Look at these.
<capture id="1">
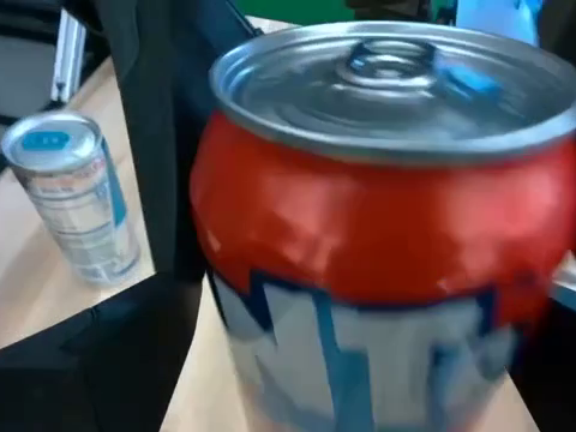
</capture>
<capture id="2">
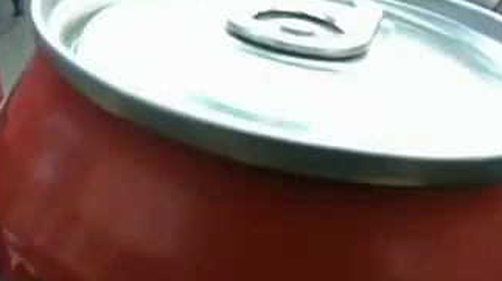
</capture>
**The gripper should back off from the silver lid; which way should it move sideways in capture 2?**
left

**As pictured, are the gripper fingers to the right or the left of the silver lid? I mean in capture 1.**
right

